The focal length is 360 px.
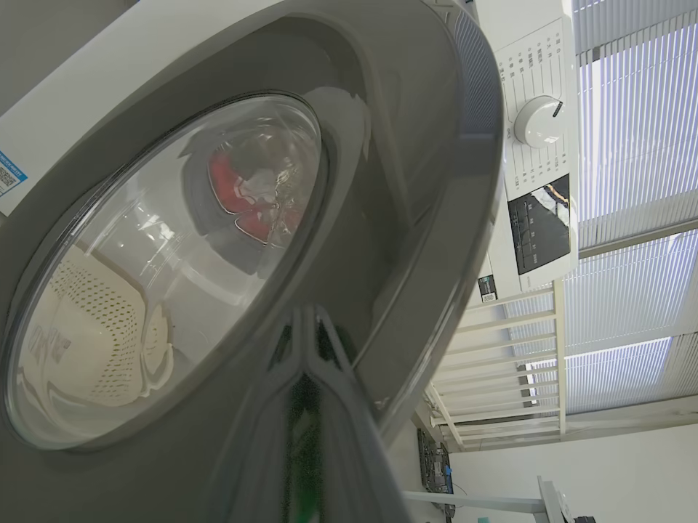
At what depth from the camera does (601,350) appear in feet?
5.866

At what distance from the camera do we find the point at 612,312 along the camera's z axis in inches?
63.23

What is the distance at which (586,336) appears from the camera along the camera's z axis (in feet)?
5.636

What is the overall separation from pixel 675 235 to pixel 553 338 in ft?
1.891

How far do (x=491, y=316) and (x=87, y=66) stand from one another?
151.3 centimetres

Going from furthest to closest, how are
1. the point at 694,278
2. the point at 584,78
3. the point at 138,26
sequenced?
the point at 694,278 → the point at 584,78 → the point at 138,26

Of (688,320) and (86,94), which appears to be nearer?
(86,94)

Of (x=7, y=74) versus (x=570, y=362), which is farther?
(x=570, y=362)

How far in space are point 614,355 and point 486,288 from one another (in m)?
1.702

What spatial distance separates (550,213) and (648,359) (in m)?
1.919

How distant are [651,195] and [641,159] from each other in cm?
16.4

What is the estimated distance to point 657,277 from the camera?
4.804ft

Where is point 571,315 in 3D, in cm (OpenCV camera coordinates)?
(95.6, 23.3, 161.1)

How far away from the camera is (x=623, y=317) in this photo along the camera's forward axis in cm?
162.6

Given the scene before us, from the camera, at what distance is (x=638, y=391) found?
2.046m

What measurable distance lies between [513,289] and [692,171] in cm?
106.4

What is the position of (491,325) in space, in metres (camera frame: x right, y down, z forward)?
(0.592, 0.265, 1.544)

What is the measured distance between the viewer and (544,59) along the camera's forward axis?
0.337 m

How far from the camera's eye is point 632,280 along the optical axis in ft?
4.828

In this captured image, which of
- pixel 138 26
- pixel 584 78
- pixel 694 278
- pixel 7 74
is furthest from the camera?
pixel 694 278

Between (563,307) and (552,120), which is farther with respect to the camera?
(563,307)

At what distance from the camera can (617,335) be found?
1718mm

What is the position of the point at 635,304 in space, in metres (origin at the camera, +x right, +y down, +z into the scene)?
(1.195, 0.181, 1.568)
